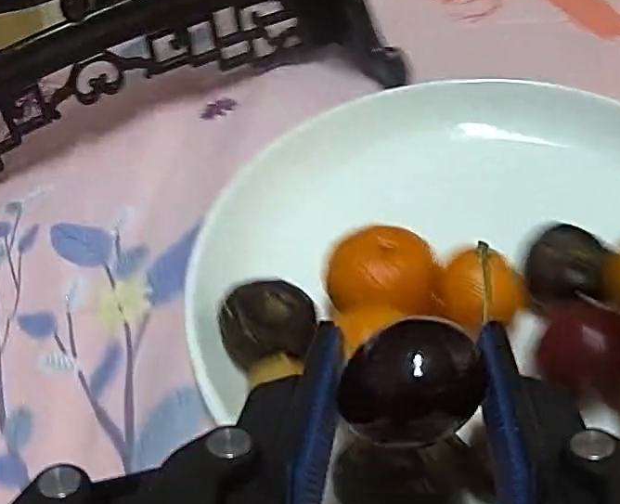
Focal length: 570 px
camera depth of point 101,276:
28 cm
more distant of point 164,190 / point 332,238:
point 164,190
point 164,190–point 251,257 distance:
10 cm
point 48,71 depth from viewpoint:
33 cm
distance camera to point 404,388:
11 cm
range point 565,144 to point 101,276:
25 cm
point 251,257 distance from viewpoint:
25 cm
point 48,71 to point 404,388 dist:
32 cm
